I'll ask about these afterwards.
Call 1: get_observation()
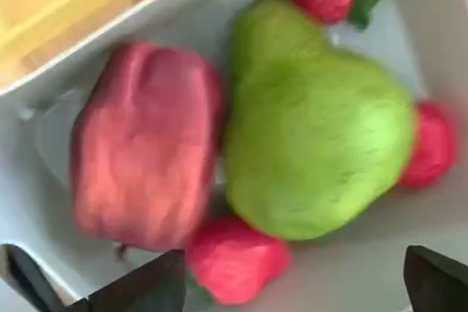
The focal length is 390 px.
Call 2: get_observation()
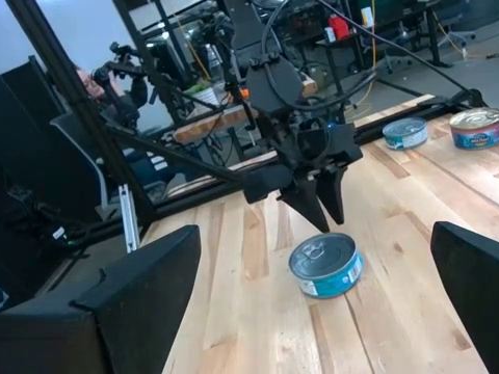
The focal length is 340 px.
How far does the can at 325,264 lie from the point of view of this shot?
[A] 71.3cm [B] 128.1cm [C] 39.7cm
[C] 39.7cm
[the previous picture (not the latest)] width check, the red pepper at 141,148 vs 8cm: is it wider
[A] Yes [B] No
[B] No
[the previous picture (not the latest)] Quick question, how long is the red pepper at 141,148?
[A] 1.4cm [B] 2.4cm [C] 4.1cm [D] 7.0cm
[D] 7.0cm
